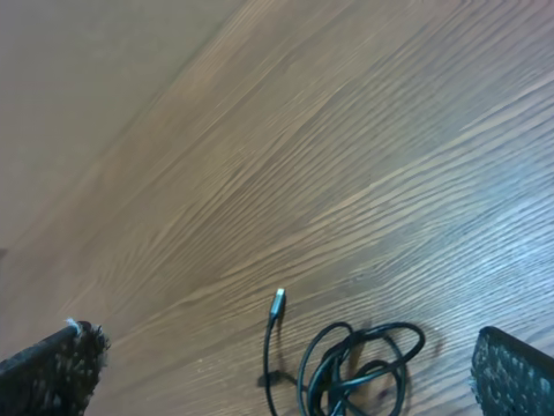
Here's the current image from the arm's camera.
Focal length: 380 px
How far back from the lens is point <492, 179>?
0.292 m

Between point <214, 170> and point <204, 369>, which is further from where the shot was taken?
point <214, 170>

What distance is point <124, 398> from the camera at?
0.536 m

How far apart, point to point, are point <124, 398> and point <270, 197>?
0.363 m

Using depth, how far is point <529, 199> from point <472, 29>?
0.165 m

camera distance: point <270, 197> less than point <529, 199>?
no

